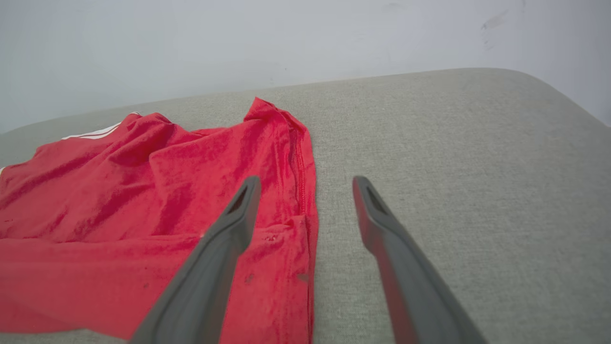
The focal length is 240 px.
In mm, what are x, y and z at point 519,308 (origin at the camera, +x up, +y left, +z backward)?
(-88, -136, -140)

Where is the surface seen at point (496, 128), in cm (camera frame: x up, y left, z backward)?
(4.5, -21.0, -25.1)

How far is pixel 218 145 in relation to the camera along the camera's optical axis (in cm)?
24.5

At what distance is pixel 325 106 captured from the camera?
1.056 feet

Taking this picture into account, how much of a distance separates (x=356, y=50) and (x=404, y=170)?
1.282ft

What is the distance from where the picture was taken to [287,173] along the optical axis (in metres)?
0.226

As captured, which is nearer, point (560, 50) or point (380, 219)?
point (380, 219)

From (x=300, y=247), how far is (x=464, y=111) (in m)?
0.256

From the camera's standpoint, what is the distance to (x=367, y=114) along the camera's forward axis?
29.6 centimetres

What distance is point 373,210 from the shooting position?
0.087 meters

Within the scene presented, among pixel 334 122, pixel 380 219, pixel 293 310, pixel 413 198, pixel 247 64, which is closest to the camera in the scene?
pixel 380 219

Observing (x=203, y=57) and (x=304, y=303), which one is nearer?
(x=304, y=303)

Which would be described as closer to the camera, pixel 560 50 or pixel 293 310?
pixel 293 310

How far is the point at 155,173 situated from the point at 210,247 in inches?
7.93

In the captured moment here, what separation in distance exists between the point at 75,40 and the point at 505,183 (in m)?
0.841

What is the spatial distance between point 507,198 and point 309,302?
0.182 m

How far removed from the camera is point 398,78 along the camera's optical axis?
1.244ft

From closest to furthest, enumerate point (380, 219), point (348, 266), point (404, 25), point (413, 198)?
1. point (380, 219)
2. point (348, 266)
3. point (413, 198)
4. point (404, 25)

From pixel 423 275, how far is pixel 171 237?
0.607ft

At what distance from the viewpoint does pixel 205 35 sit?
1.650 feet

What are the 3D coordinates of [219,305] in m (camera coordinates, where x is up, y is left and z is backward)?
(-0.038, 0.024, -0.065)

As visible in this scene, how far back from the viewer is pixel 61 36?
0.512 m

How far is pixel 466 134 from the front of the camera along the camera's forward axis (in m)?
0.248
